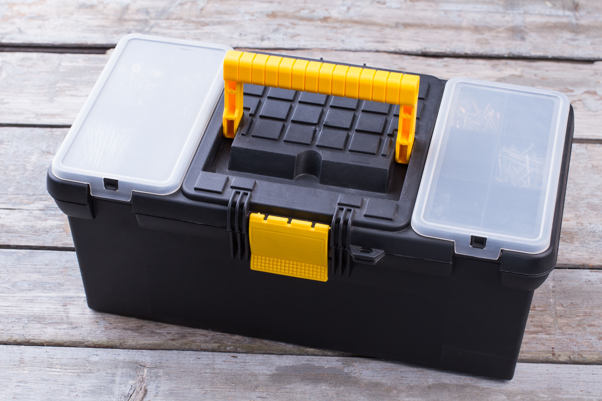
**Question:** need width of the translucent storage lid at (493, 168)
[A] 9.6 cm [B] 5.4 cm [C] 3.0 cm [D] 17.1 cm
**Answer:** [A] 9.6 cm

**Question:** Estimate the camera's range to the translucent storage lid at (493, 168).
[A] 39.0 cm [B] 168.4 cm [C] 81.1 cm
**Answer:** [C] 81.1 cm

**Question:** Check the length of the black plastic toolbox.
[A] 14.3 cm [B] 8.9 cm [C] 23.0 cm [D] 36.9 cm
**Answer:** [D] 36.9 cm

